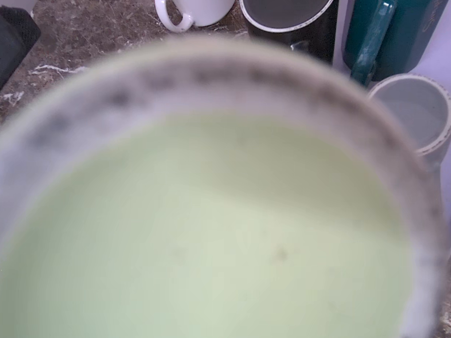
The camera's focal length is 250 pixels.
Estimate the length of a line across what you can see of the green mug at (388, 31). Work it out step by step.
True size ≈ 7.1 cm
Endpoints: (350, 23), (429, 40)
Size in the image = √((429 - 350)² + (40 - 23)²) = 81 px
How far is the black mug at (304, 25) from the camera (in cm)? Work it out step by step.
True size ≈ 7.2 cm
Endpoints: (247, 25), (336, 25)
Size in the image = 336 - 247 = 89 px
Distance = focal length · true size / size in the image = 250 · 7.2 / 89 = 20.2 cm
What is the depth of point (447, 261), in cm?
22.0
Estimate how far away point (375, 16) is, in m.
0.189
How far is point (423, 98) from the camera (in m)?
0.148
